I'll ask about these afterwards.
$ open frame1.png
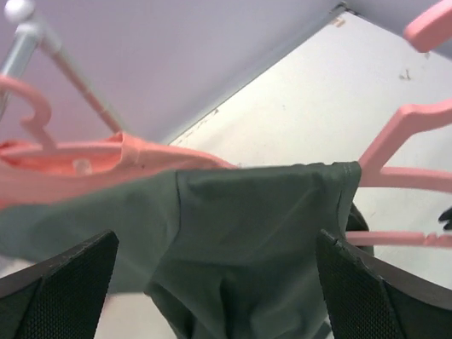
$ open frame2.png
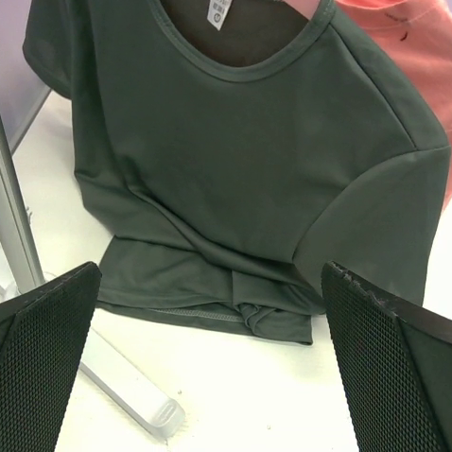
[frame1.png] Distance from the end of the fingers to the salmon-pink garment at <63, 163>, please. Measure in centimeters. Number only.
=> 35.6
